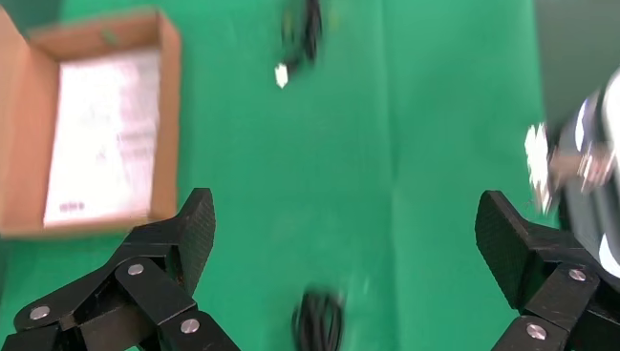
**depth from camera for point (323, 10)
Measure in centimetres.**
About 46 centimetres

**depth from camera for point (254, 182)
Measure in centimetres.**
About 43 centimetres

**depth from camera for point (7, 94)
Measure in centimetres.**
About 47 centimetres

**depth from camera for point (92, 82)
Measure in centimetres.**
About 51 centimetres

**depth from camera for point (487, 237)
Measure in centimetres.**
About 15 centimetres

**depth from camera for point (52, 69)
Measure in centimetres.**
About 52 centimetres

